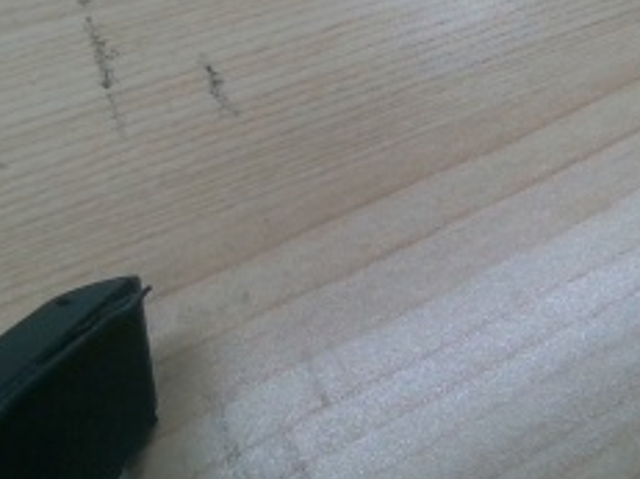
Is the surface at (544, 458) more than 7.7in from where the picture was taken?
no
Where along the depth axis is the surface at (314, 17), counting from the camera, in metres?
0.138m
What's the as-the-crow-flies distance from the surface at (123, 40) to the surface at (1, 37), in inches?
1.1in
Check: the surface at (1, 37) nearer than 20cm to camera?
yes
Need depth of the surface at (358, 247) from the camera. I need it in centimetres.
11.0cm
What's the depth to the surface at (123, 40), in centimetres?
14.0cm
